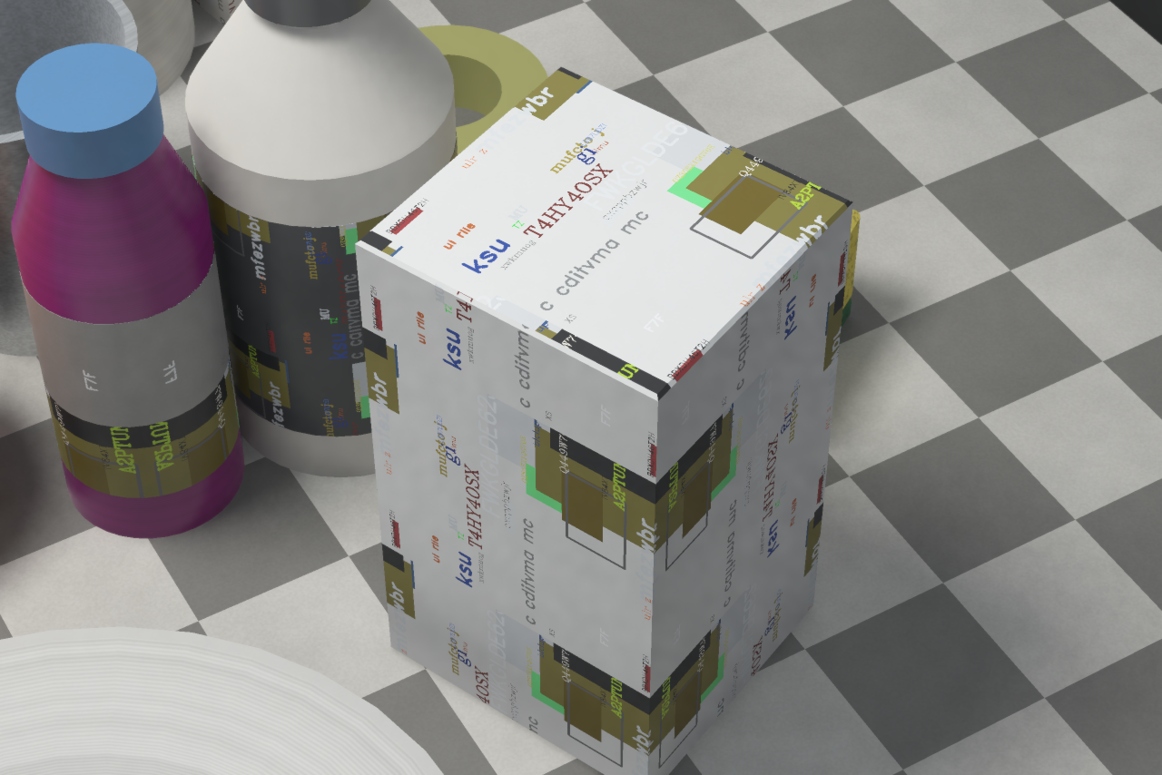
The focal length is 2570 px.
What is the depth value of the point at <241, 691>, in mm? 575 mm
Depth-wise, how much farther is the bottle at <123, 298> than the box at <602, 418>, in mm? 75 mm
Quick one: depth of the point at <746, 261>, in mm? 504 mm
